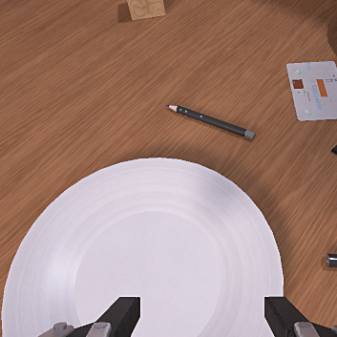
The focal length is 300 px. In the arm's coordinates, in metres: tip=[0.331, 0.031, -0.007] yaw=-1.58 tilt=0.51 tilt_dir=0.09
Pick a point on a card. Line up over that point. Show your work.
Card: at (318, 92)
Where the gripper would land: (207, 322)
Offset right in the image ≈ 0.121 m
Offset up in the image ≈ 0.225 m
Image right, in the arm's axes = (cos(yaw), sin(yaw)) = (cos(-1.58), sin(-1.58)) = (-0.009, -1.000)
Image up, in the arm's axes = (-sin(yaw), cos(yaw)) = (1.000, -0.009)
Move = offset right × image right + offset up × image up = 0.121 × (-0.009, -1.000) + 0.225 × (1.000, -0.009) = (0.224, -0.123) m
New position = tip + move = (0.331, 0.031) + (0.224, -0.123) = (0.555, -0.092) m
Distance to move = √(0.224² + (-0.123)²) = 0.256 m
Lined up before moving (within 0.02 m)? 0.256 ≥ 0.02, so no
